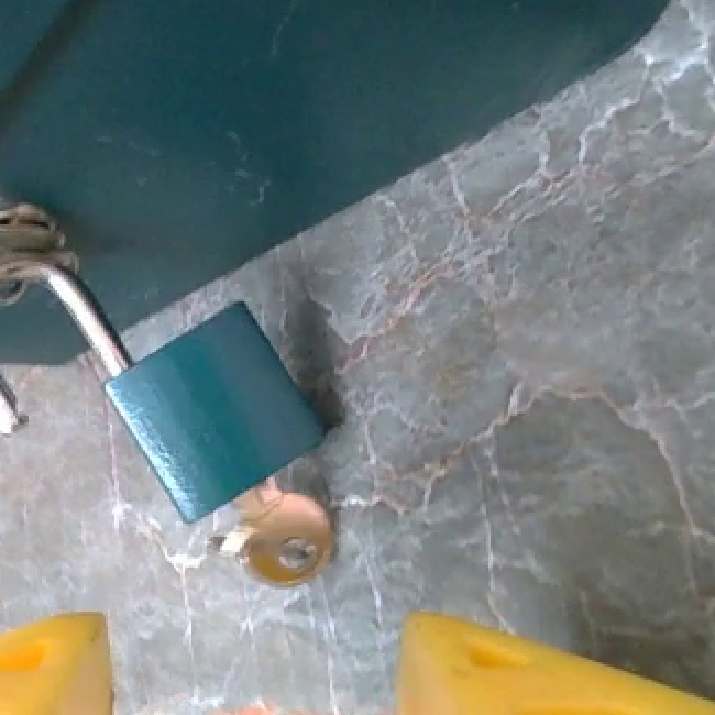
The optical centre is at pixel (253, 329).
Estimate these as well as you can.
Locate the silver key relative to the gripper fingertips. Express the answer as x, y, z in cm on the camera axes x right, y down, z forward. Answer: 0.4, -0.4, 3.5
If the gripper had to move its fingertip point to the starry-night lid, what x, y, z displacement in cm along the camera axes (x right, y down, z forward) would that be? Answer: 0.1, -6.5, -1.3
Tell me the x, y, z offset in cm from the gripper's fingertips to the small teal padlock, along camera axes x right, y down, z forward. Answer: -0.6, -2.4, 2.6
